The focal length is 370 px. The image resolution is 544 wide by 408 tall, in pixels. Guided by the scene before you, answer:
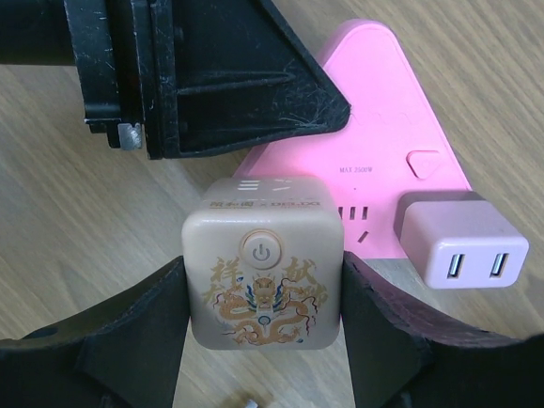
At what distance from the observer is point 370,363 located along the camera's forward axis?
0.316ft

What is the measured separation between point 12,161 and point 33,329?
0.340ft

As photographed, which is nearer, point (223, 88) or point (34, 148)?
point (223, 88)

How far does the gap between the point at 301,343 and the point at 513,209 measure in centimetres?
17.8

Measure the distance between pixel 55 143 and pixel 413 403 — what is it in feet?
0.775

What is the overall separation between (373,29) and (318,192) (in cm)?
7.2

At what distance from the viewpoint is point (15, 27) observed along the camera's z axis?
108 millimetres

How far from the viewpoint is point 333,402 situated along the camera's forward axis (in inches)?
9.02

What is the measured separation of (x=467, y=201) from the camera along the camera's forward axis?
0.552 feet

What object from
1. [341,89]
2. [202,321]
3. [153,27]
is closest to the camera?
[153,27]

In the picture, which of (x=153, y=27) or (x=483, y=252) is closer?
(x=153, y=27)

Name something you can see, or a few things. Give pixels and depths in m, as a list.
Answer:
- beige cube adapter [263, 253]: 0.123 m

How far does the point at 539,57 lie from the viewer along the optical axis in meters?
0.228

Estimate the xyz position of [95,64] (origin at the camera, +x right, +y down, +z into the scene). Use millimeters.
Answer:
(-51, -40, 107)

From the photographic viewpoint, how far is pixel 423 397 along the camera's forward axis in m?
0.062

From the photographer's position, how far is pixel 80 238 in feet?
0.745

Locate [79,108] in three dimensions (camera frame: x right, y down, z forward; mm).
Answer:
(-116, -58, 227)

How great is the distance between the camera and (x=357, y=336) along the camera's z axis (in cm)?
11.1
